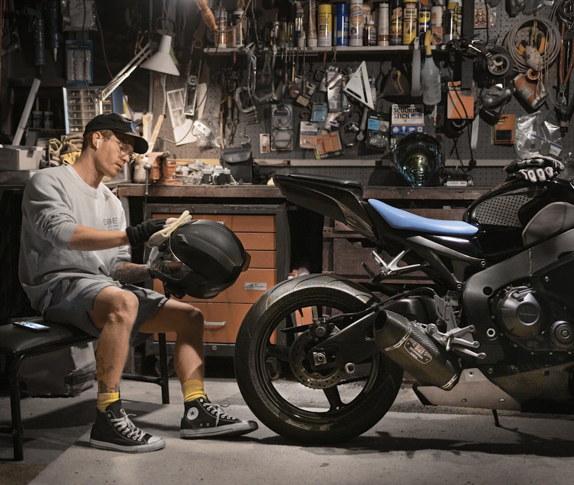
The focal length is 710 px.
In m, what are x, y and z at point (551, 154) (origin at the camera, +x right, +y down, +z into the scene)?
(1.58, -0.53, 4.20)

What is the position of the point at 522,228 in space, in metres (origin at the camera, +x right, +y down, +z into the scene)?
(0.82, -0.05, 2.47)

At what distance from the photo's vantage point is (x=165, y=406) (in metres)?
3.17

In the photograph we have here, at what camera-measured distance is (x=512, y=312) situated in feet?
7.67

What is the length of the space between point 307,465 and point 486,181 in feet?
8.00

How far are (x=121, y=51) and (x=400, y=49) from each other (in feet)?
5.60

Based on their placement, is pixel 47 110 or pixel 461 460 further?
pixel 47 110

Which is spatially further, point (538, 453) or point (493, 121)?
point (493, 121)

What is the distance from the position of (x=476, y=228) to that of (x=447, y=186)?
1.39 meters

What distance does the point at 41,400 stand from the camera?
328 cm

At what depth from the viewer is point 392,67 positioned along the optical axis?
427 centimetres

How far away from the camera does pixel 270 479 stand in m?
2.29

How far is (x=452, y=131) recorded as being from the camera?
4273mm

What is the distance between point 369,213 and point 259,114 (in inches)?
80.4

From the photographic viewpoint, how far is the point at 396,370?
8.39 ft

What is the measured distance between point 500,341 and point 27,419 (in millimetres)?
1971

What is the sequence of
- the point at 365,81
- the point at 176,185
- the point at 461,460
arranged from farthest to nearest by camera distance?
1. the point at 365,81
2. the point at 176,185
3. the point at 461,460

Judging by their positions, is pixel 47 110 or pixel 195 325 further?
pixel 47 110

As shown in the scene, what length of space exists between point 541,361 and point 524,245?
0.40m

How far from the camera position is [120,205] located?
3016mm

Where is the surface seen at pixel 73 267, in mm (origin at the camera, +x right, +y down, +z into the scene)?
(-830, 96, 2740)

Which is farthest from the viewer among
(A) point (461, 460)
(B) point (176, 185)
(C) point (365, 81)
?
(C) point (365, 81)

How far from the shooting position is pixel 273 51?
4191 mm
